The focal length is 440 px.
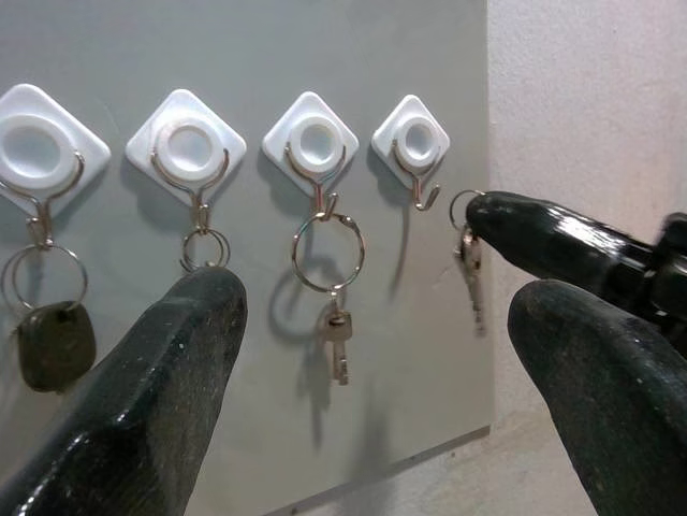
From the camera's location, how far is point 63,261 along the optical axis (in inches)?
7.04

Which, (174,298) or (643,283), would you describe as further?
(643,283)

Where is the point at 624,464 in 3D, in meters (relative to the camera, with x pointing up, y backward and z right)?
(-0.031, -0.065, 0.041)

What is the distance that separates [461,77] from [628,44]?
0.185 meters

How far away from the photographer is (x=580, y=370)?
0.077 m

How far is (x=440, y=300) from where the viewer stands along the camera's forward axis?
27.8cm

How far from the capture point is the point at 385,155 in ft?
0.788

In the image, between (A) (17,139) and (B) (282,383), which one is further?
(B) (282,383)

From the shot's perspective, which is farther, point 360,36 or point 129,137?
point 360,36

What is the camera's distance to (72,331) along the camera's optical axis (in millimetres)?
170

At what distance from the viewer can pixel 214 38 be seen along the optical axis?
19.5 centimetres

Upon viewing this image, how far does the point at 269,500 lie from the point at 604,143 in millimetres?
355

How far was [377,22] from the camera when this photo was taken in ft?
0.764

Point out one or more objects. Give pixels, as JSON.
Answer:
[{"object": "key", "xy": [469, 268]}]

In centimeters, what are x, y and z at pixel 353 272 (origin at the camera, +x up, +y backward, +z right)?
(-0.9, -24.4, 0.2)

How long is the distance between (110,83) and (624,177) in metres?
0.381

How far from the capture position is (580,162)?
33.8 cm

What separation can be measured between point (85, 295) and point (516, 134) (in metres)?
0.275
